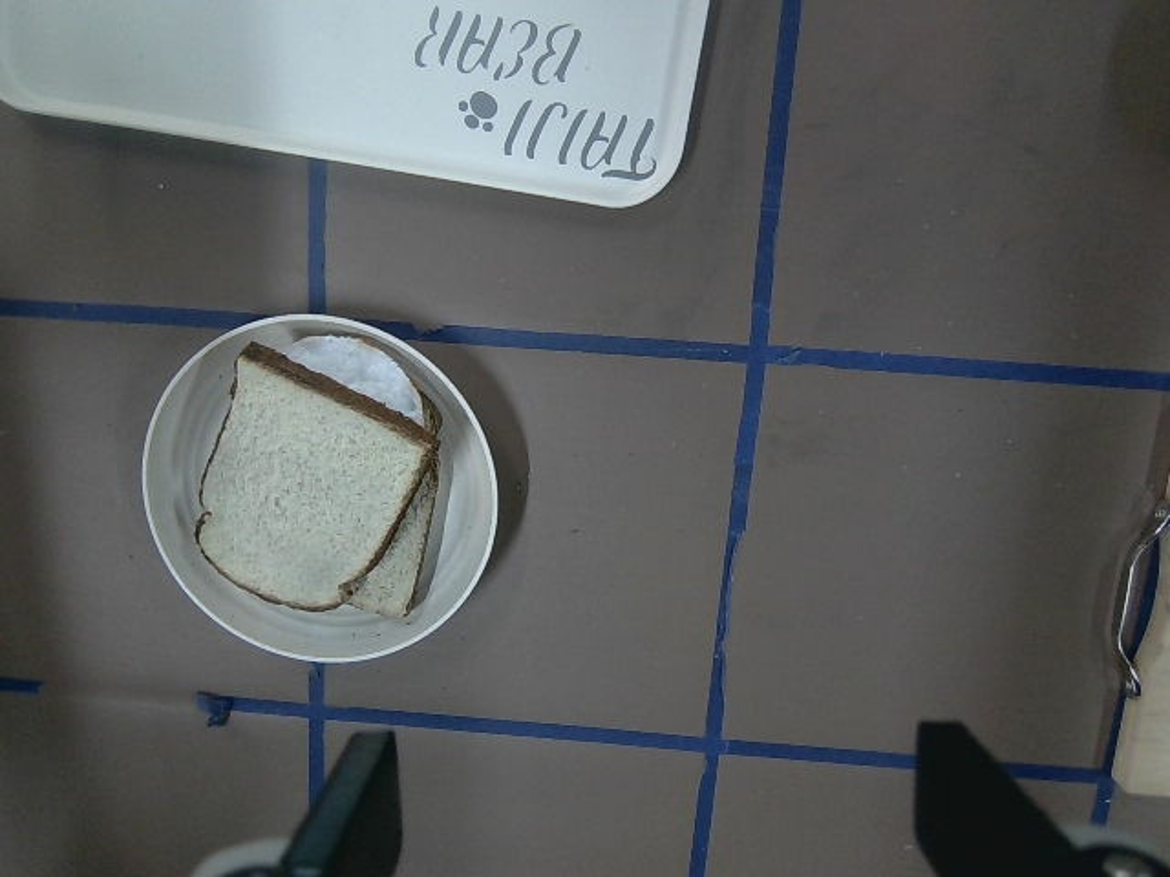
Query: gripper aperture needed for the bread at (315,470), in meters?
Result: Approx. 0.105 meters
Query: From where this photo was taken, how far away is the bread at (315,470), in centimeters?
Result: Approx. 44.9 centimeters
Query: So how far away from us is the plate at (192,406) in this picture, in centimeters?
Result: Approx. 47.4 centimeters
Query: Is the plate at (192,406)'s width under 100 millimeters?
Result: No
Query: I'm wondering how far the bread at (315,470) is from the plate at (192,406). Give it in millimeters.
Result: Approx. 87 millimeters
